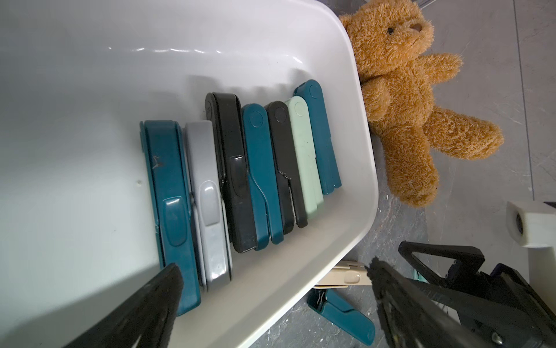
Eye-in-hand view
The spot at pixel (x=398, y=305): more than 60 mm from the lens or not? Return a boolean. Answer: true
How far into the scene is the spot at pixel (x=98, y=135), counting from the camera? Answer: ~147 mm
What's the range from the camera to the spot at pixel (x=134, y=107)? Answer: ~161 mm
Now determine: the spot at pixel (x=208, y=303) or the spot at pixel (x=407, y=31), which is farther from the camera? Answer: the spot at pixel (x=407, y=31)
